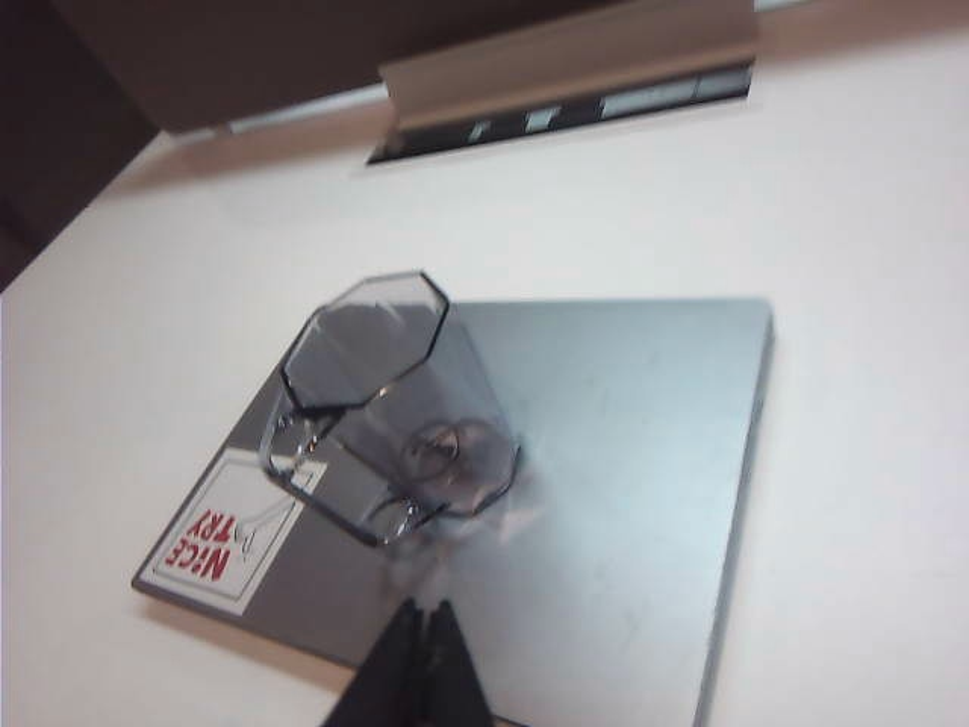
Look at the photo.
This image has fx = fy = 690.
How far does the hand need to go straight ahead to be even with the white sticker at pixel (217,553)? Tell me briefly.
Approximately 209mm.

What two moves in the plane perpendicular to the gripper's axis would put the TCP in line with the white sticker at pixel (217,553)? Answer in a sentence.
Move the gripper 151mm to the left and 214mm down.

